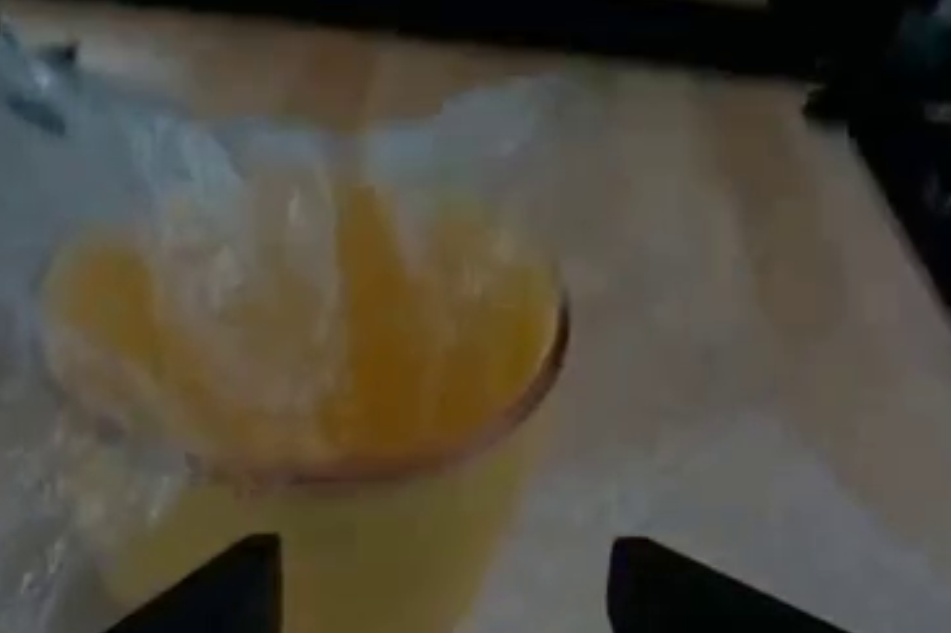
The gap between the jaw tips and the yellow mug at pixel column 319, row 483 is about 2.0 centimetres.
